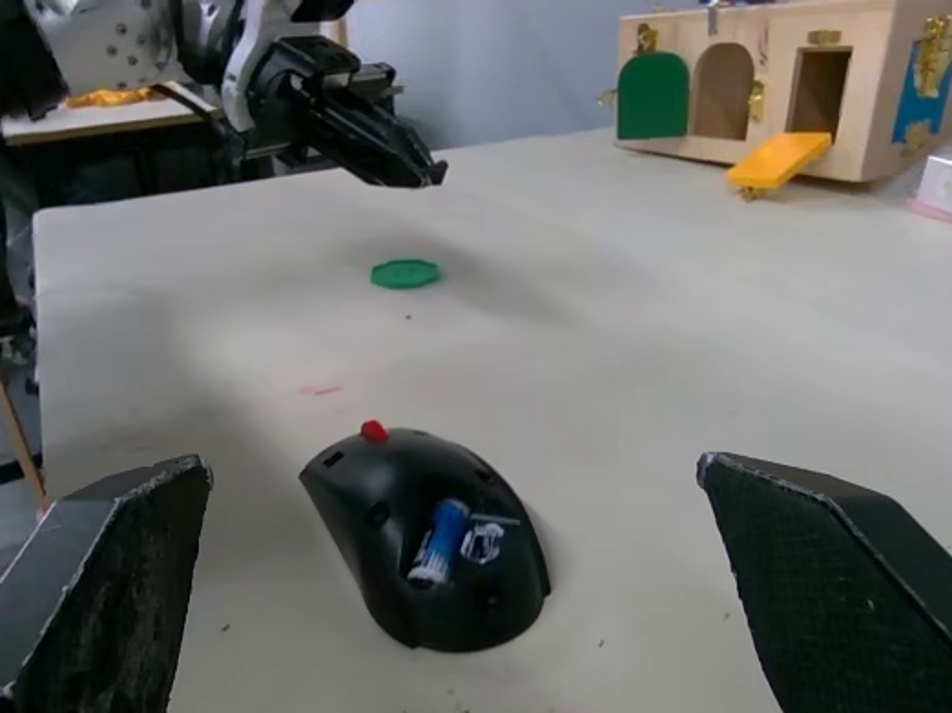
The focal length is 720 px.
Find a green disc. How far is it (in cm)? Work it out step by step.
Pixel: (403, 274)
Opposite edges: (371, 274), (440, 274)
Span in the image = 440 − 371 = 69 px
Physical span ≈ 4.6 cm
Depth = focal length × physical span ÷ span in the image = 720 × 4.6 ÷ 69 = 48.0 cm
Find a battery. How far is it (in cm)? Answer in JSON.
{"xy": [438, 542], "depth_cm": 21.9}
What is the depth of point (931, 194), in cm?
51.0
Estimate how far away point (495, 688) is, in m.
0.20
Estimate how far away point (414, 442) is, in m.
0.25
